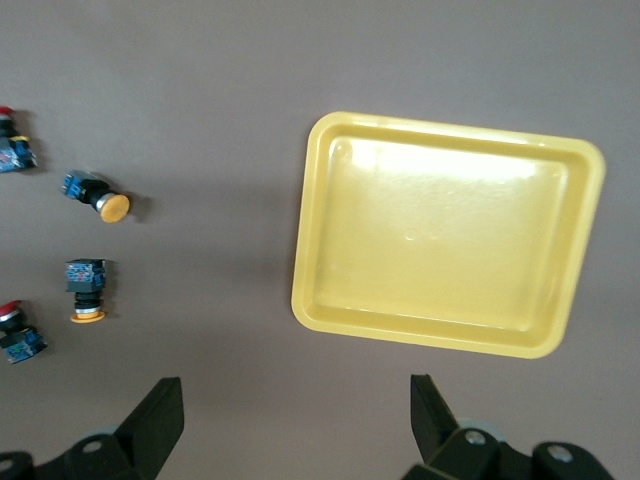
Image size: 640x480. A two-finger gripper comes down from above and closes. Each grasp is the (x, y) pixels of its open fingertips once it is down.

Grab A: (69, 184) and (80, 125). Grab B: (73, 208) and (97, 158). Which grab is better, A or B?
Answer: B

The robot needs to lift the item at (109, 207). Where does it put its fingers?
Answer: [[95, 219], [112, 167]]

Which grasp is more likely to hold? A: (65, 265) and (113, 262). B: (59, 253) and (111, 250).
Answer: A

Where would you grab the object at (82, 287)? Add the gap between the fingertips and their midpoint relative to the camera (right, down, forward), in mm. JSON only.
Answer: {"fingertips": [[72, 297], [114, 296]], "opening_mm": 59, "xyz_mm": [-306, 74, 513]}

